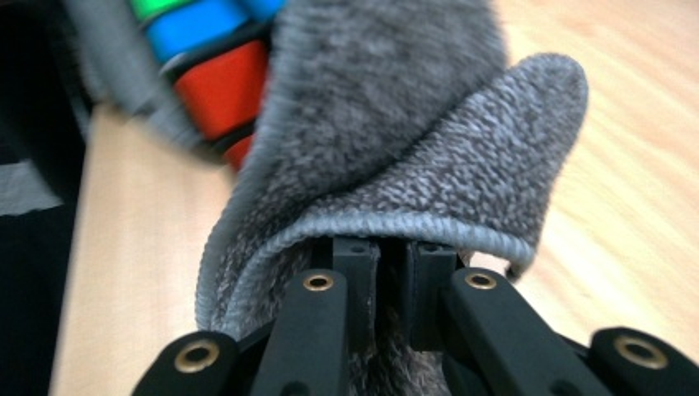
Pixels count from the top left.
1. Need depth of the cloth near (x=429, y=131) from the camera. (in centimeters) Just the number.
8.7
2. I'd like the distance from the camera to the point at (x=599, y=278). (in centimeters) Just the number.
17.7
3. Find the distance between the point at (x=543, y=261) and the camera. (in centimeters) Just the number.
18.2
4. What is the Euclidean distance between the point at (x=353, y=137) and the point at (x=513, y=296) in centimeters? Just the number.
4.4
5. quick q: the point at (x=513, y=296) farther from cam than the point at (x=528, y=113)?
no
6. Distance between the point at (x=599, y=278) and the cloth near (x=429, y=131) please
(in centimeters) Just the number.
14.9
